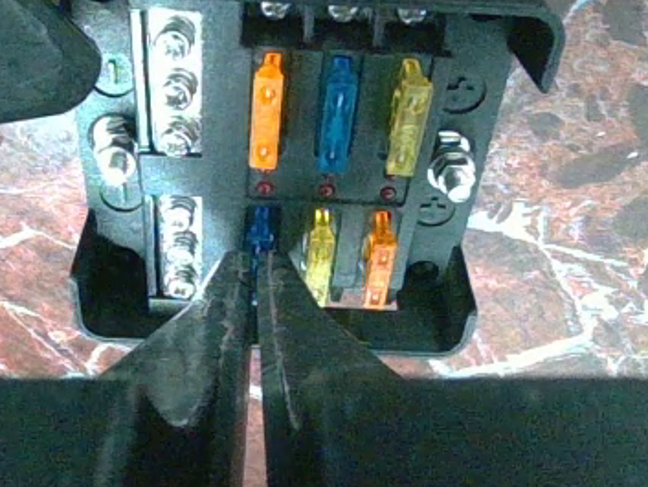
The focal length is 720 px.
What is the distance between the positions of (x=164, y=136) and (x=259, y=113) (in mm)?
21

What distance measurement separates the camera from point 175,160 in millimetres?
137

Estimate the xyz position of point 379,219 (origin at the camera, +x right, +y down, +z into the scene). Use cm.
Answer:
(1.1, -0.5, 14.6)

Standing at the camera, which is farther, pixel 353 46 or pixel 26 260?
pixel 26 260

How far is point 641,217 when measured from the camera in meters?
0.186

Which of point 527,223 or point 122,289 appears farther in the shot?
point 527,223

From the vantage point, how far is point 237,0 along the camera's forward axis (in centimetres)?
10.9

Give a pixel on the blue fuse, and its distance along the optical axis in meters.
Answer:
(259, 226), 0.146 meters

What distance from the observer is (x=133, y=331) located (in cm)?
9.5

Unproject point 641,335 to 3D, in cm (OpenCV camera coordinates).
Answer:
(9.0, 2.5, 21.6)

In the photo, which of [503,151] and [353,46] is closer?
[353,46]

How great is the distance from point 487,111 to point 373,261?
1.46 inches

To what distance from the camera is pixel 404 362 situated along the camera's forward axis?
0.712 feet

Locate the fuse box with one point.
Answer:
(292, 177)

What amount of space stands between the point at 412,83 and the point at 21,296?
131mm

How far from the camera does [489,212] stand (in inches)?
7.19

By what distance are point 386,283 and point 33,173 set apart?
8.8 cm

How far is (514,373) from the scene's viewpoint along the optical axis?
0.761 ft

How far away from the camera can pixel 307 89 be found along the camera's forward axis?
127 millimetres
